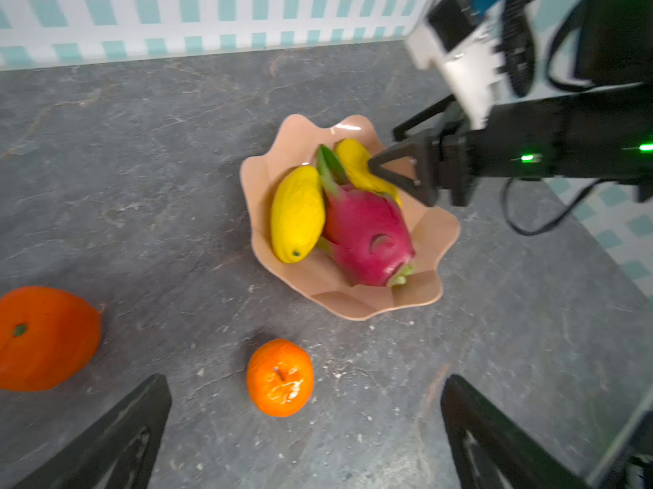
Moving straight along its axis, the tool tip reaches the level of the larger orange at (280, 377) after 98 mm.
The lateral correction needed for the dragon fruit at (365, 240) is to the right.
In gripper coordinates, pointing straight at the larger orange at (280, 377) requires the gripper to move down.
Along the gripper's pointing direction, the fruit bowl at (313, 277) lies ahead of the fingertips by 184 mm.
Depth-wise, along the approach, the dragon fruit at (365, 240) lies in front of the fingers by 169 mm.
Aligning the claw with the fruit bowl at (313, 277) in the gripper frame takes 15 mm to the right and 81 mm down.
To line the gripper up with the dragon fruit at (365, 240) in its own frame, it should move 63 mm to the right and 32 mm down.
